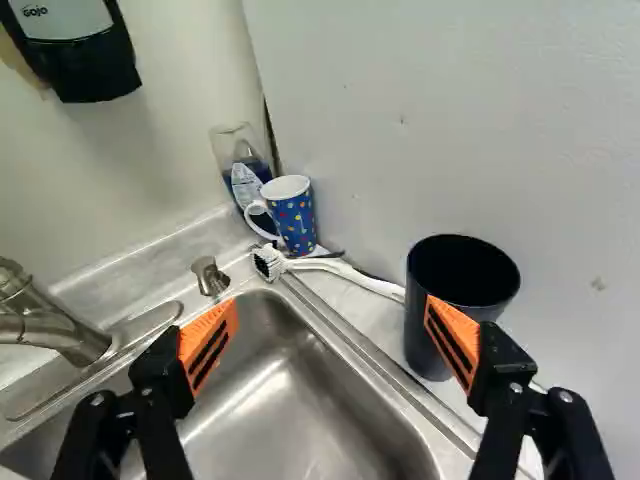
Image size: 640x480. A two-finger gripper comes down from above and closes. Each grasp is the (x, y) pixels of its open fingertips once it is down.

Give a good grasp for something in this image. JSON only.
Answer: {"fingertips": [[192, 288], [227, 267]]}

